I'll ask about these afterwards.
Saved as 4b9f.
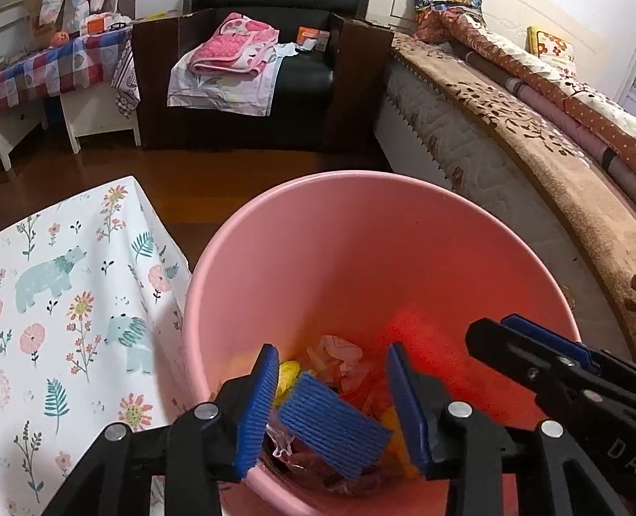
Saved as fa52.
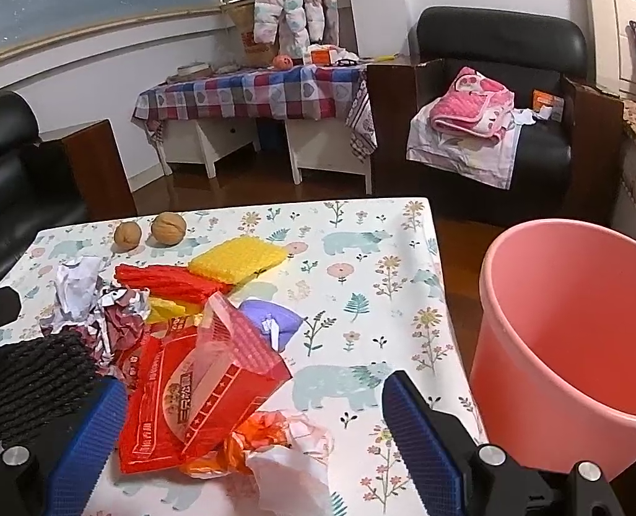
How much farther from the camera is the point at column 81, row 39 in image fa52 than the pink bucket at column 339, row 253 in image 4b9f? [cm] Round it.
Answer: 112 cm
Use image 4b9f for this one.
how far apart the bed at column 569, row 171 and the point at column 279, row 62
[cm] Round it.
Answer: 94 cm
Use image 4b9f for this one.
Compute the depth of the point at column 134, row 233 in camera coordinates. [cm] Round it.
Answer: 20 cm
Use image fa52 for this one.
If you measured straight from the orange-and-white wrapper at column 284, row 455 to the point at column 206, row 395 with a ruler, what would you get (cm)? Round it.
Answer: 4 cm
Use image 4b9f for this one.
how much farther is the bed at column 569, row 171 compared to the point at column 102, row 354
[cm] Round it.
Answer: 26 cm
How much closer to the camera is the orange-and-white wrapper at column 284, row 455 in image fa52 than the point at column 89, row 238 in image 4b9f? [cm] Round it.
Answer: 4 cm
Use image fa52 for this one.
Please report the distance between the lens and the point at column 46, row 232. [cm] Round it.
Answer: 45 cm
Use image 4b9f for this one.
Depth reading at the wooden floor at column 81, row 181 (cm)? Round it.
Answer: 98 cm
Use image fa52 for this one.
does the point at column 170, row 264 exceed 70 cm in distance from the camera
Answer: no
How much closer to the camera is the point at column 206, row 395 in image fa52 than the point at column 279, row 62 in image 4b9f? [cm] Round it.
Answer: 80 cm
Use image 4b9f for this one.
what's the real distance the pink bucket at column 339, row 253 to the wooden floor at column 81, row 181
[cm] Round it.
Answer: 125 cm
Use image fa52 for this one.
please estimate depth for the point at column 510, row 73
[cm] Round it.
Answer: 133 cm
